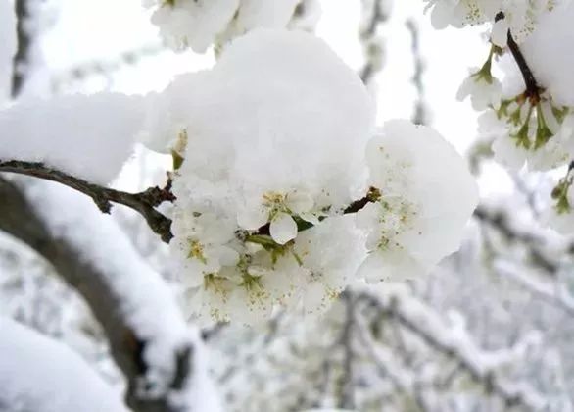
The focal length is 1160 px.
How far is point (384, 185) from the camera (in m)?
0.358
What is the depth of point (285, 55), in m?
0.384
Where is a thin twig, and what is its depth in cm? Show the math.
Pixel: (522, 67)
Opposite edges: (500, 12), (537, 103)
Size in the image = sqrt((537 - 500)**2 + (103 - 12)**2) = 98 px
Real size ~ 3.5 cm
Depth = focal length * real size / size in the image = 1160 * 3.5 / 98 = 41.4 cm
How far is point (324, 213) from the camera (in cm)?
35.4
